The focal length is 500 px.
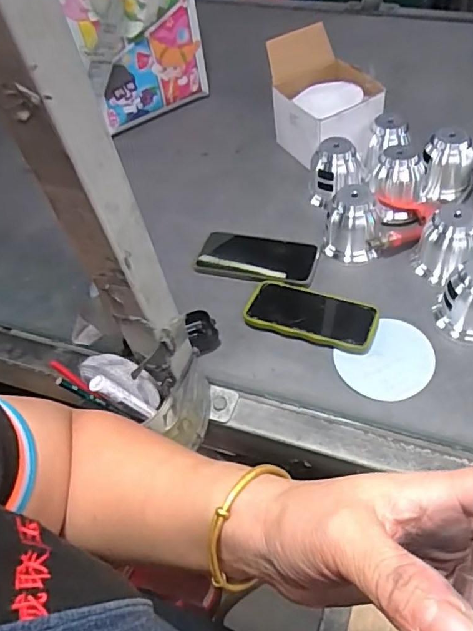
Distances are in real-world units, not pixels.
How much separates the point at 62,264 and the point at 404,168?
51.1 cm

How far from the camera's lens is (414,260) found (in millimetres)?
685

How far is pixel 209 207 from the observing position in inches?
31.98

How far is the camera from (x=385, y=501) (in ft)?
0.608

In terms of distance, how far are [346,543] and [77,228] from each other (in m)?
0.295

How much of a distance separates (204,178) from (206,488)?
0.699m

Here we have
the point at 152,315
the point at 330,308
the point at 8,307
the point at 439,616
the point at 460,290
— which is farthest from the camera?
the point at 8,307

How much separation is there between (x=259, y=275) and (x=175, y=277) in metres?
0.122

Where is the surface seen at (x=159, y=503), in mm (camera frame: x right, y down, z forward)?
(-39, 98, 257)

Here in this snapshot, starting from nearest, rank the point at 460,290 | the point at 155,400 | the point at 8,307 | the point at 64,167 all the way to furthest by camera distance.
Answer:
the point at 64,167 < the point at 155,400 < the point at 460,290 < the point at 8,307

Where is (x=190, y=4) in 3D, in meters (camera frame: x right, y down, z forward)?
(-0.075, -0.542, 0.929)

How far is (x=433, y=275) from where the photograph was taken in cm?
65.3

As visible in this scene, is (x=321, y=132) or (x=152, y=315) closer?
(x=152, y=315)

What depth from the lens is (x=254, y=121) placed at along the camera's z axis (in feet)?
2.999

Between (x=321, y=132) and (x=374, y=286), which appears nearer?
(x=374, y=286)

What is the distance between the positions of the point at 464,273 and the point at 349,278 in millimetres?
158

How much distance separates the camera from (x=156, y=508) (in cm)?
25.8

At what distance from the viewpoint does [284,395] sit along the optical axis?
581 mm

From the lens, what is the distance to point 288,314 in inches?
24.95

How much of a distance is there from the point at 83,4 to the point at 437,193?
626mm

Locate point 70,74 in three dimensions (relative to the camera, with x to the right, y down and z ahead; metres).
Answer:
(-0.090, -0.133, 0.299)

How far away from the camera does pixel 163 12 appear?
2.977 feet

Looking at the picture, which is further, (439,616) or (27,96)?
(27,96)
